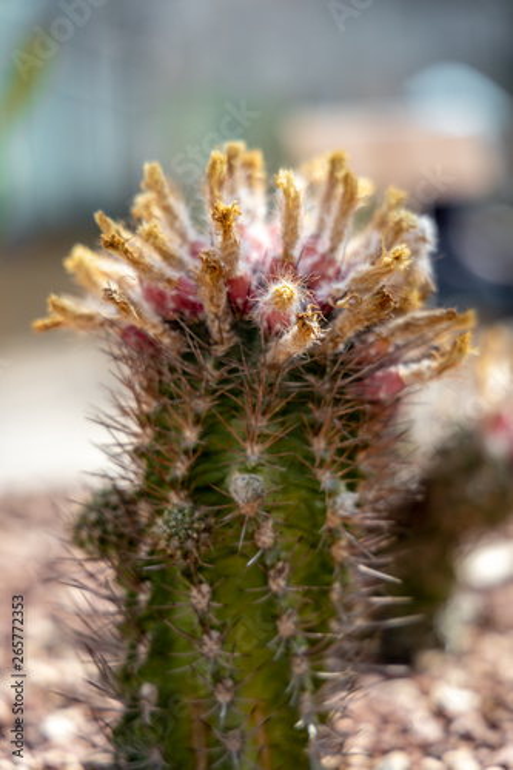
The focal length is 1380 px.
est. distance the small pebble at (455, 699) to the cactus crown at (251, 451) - 5 inches.
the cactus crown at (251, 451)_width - 2 inches.
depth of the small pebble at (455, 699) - 15 inches.
